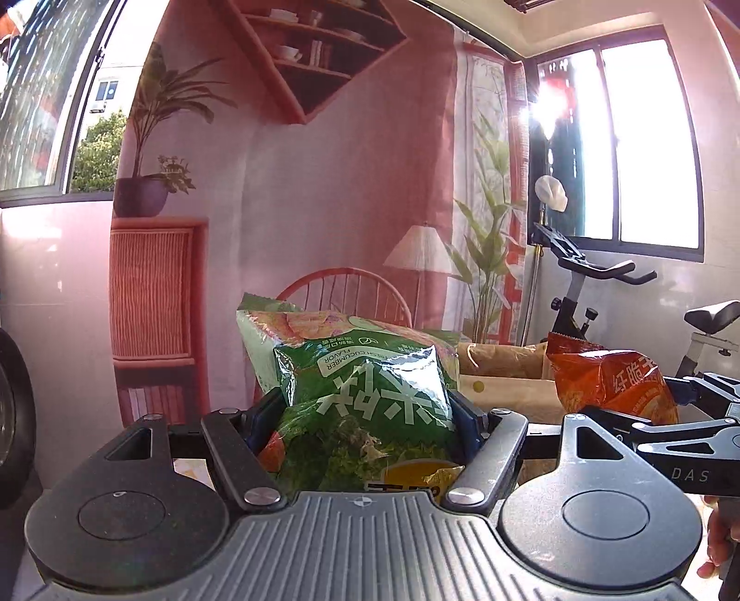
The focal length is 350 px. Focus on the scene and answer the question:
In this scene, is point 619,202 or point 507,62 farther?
point 619,202

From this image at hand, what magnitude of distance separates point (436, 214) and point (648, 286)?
39.68 inches

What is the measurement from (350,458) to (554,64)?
244.0 centimetres

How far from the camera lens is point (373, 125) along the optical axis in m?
0.771

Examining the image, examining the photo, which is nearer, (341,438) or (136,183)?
(341,438)

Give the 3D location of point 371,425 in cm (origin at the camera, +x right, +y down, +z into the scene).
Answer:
(0.3, 3.8, 11.2)

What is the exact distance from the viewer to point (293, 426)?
11.0 cm

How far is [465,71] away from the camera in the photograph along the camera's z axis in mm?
885

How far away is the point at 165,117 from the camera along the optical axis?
1.771ft

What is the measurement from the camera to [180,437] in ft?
0.284

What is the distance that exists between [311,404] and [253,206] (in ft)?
2.126

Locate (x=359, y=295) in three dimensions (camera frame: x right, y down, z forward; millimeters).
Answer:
(-10, -41, 834)

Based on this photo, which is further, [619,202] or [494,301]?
[619,202]

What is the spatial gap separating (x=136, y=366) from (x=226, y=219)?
1.175 ft

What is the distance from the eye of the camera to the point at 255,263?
698 mm

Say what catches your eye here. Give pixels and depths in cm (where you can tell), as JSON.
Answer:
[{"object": "green bag", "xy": [366, 384], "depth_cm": 11.8}, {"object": "open box", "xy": [504, 370]}]

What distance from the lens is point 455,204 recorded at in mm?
938

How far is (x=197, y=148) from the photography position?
1.933 ft
